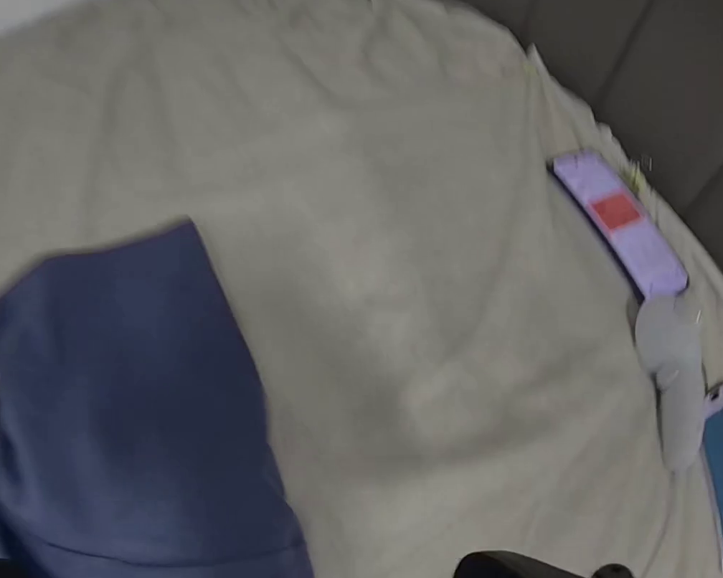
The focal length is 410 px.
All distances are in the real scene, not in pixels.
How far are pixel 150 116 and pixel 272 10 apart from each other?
30.0 cm

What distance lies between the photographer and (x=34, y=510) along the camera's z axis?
126 mm

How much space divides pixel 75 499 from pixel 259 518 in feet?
0.289

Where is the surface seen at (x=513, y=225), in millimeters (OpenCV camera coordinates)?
(116, -50, 302)

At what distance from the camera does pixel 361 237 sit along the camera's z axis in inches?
10.41

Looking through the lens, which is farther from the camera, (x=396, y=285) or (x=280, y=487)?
(x=396, y=285)

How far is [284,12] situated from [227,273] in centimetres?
44.0

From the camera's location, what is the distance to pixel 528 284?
27.5 cm

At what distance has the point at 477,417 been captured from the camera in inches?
8.53

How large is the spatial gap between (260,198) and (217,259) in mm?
58

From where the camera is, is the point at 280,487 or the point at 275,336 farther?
the point at 275,336

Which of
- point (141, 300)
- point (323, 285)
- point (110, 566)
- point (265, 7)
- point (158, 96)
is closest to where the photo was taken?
point (110, 566)

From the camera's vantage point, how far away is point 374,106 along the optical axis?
35.1 cm

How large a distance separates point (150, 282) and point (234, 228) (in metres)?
0.066

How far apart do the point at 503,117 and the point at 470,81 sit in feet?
0.215

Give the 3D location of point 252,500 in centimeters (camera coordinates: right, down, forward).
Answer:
(-4.5, 9.3, 15.8)

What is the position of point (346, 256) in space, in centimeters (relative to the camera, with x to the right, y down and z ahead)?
(-0.9, -2.0, 25.4)

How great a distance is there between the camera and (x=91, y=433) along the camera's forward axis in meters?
0.153

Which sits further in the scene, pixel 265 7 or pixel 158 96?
pixel 265 7

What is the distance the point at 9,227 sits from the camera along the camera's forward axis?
215 millimetres

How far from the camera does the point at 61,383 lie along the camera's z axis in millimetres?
162

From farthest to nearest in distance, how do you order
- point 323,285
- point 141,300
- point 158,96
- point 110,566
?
point 158,96, point 323,285, point 141,300, point 110,566

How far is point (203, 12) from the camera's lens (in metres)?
0.464
